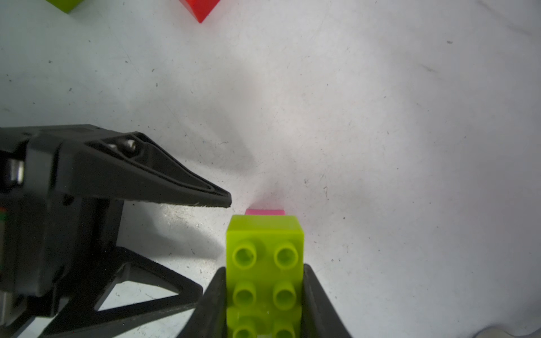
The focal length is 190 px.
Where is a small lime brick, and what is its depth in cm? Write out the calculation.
Position in the image: (265, 240)
Edges: (226, 276), (302, 276)
Apparent size = 302 − 226 = 76 px
Physical size ≈ 3.1 cm
Depth = focal length × physical size ÷ apparent size = 190 × 3.1 ÷ 76 = 7.8 cm
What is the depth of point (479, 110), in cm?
14.1
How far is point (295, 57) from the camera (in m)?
0.14
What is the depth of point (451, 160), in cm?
14.6
